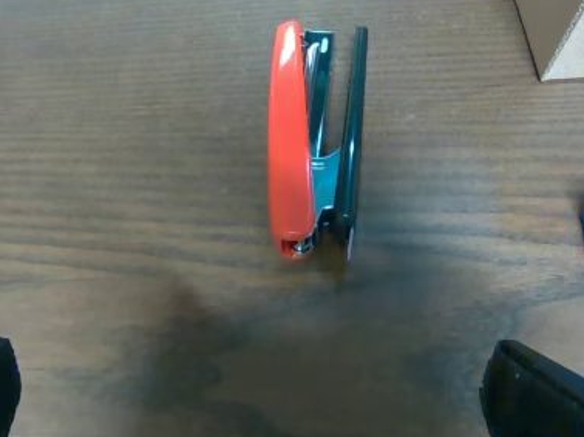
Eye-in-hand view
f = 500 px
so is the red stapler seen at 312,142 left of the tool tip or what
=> No
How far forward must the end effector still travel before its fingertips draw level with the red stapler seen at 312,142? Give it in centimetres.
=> Approximately 11 centimetres
